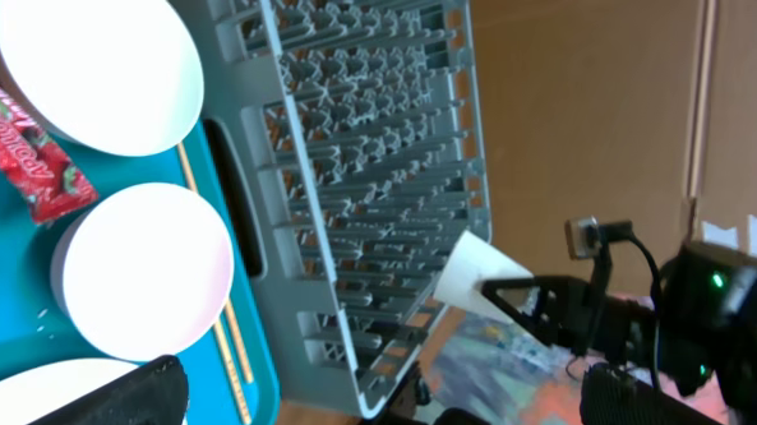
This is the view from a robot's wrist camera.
To bring the red wrapper within the gripper's grasp, should the gripper travel toward the camera image's right side?
no
Which side, left or right, should the arm veer to deliberately nudge the red wrapper?
left
